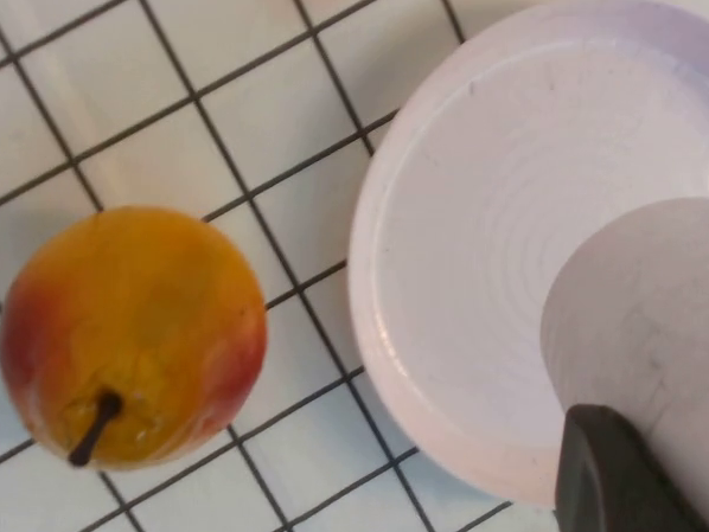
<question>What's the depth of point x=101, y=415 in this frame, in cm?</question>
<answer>The depth of point x=101, y=415 is 18.4 cm.</answer>
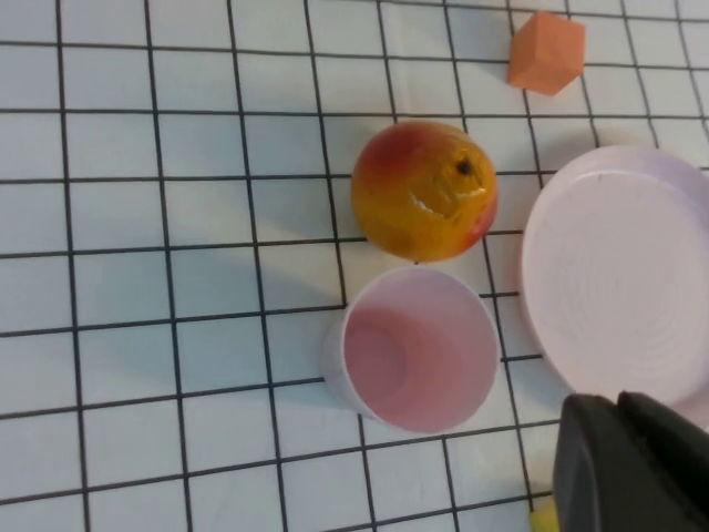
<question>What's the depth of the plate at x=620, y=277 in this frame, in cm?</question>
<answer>The depth of the plate at x=620, y=277 is 44.7 cm.</answer>
